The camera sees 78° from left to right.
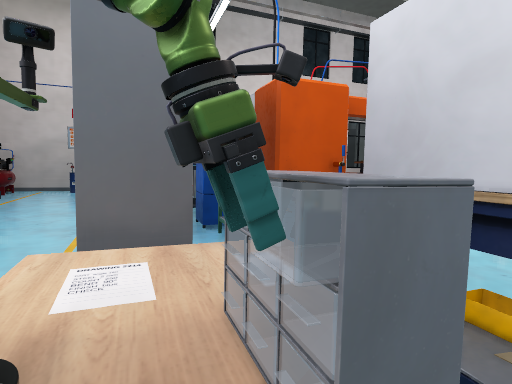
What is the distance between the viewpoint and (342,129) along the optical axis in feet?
6.46

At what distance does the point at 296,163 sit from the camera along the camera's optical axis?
1875 millimetres

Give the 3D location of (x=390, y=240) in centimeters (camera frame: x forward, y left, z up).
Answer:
(29.4, -12.5, -4.5)

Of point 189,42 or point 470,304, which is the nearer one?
point 189,42

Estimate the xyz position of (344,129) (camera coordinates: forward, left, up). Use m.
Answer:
(1.975, -0.554, 0.391)

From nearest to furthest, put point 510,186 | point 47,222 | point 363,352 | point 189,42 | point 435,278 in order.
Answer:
point 189,42, point 363,352, point 435,278, point 510,186, point 47,222

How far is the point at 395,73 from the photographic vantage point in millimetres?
1361

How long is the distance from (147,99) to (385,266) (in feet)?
3.98

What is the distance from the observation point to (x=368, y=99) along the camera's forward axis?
1.52 metres

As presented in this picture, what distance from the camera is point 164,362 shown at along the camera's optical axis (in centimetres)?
49.3

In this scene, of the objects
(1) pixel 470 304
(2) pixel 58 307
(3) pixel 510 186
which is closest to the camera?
(2) pixel 58 307

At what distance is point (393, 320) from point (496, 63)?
105.3 centimetres

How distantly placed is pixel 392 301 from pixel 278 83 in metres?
1.67

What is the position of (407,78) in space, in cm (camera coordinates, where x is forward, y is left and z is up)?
(130.1, -62.5, 46.8)

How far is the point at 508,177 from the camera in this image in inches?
37.48

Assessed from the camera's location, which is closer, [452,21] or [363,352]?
[363,352]

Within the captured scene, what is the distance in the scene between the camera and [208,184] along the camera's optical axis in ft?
15.11

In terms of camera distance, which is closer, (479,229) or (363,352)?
(363,352)

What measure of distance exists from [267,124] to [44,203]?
23.180ft

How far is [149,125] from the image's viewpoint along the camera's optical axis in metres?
1.29

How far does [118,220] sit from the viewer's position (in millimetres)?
1276

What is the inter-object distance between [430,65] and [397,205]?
116.0 centimetres

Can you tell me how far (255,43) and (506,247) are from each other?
12.53 metres
